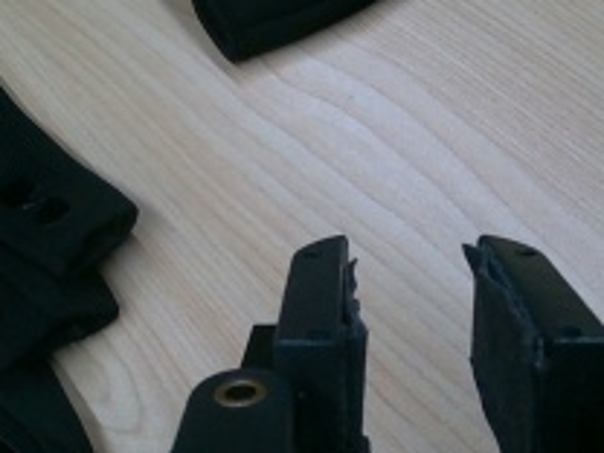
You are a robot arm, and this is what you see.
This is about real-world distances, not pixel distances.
Question: Measure how far point x=146, y=320 and point x=593, y=259 are from each other.
Answer: about 13.9 cm

Question: Measure how far point x=416, y=335 and point x=120, y=326 are from each other.
Answer: about 9.0 cm

Question: Measure how far point x=425, y=332 and point x=407, y=341 are from each other.
Answer: about 0.6 cm

Question: Need depth of point x=593, y=259 from the camera.
Answer: about 18.9 cm

Question: So how far away from us is point x=425, y=332 in this picture?
Answer: about 18.6 cm

Question: What distance is point x=416, y=335 from the camera at?
Answer: about 18.6 cm

Question: distance camera point x=146, y=320
Answer: about 19.7 cm

